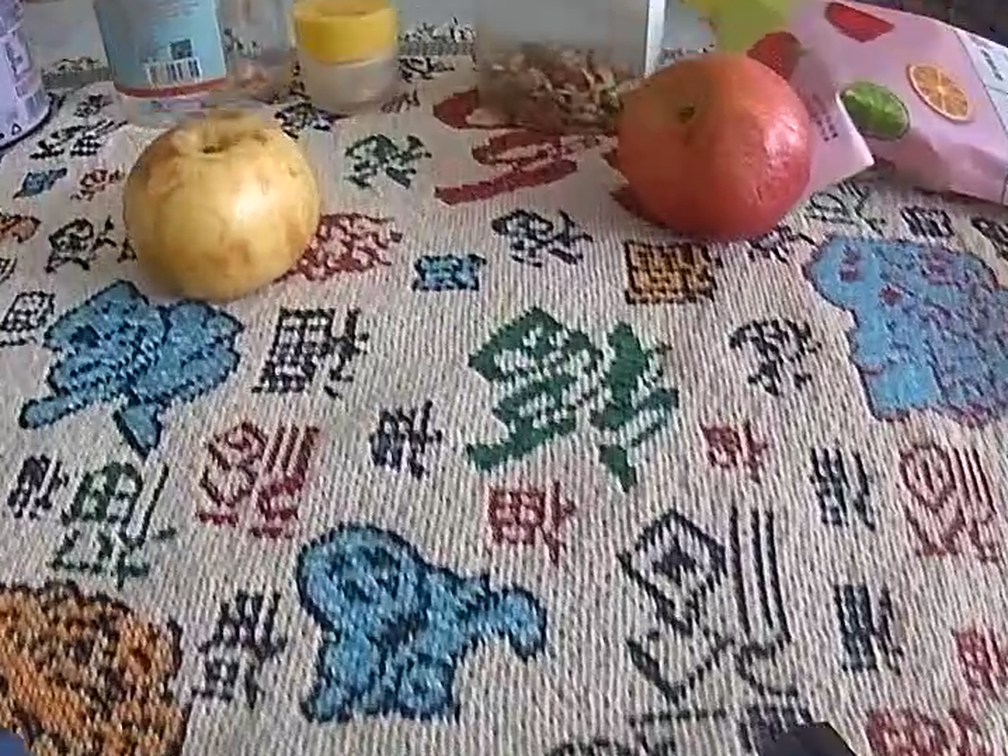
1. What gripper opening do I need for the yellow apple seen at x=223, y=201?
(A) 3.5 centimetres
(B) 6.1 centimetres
B
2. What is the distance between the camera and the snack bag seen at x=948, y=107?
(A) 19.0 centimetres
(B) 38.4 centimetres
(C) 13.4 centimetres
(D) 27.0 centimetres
D
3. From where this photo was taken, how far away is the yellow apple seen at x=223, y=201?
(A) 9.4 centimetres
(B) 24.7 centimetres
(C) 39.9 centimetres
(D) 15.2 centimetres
B
